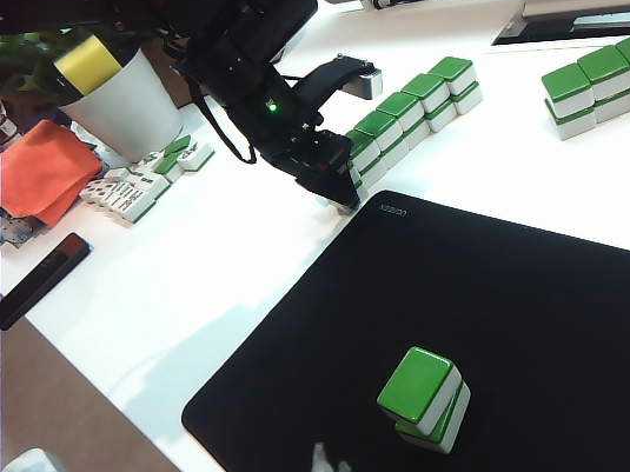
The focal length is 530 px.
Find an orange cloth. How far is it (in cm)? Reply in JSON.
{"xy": [48, 165], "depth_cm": 85.4}
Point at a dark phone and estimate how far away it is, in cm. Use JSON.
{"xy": [66, 256], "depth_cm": 74.2}
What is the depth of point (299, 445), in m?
0.386
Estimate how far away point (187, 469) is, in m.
0.421
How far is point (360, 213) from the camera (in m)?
0.537
